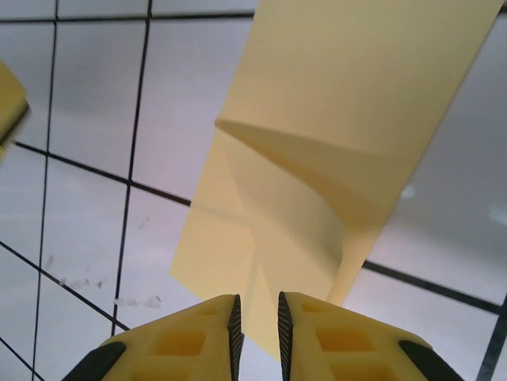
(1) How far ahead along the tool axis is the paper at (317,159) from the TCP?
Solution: 6.4 centimeters
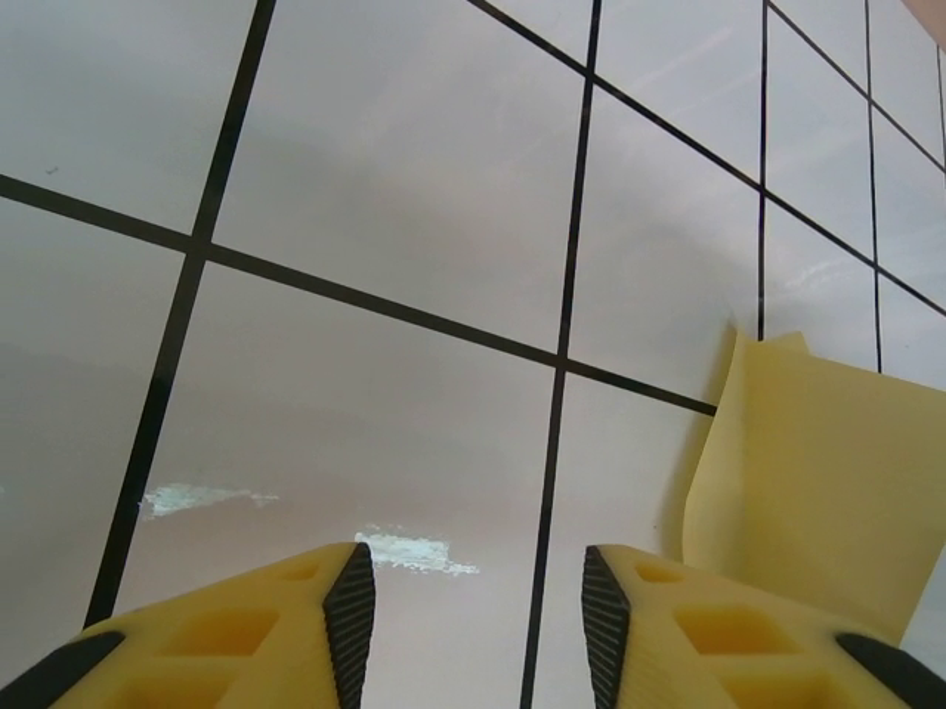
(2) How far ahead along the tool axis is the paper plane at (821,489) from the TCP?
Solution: 9.0 centimeters
